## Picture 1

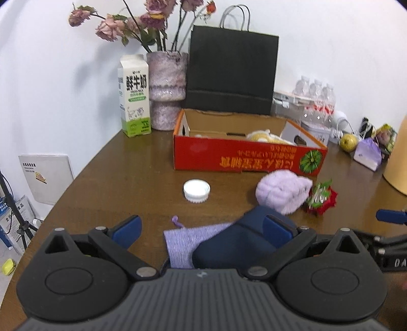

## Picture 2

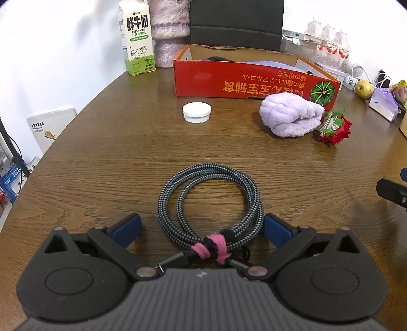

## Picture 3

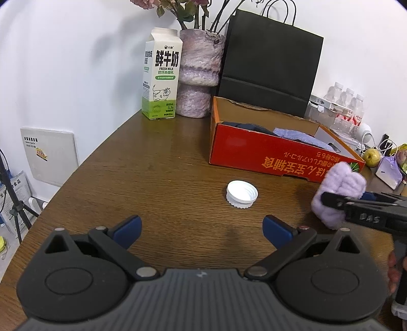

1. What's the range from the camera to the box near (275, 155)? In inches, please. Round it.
11
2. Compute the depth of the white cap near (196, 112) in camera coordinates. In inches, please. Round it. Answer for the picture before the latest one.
10
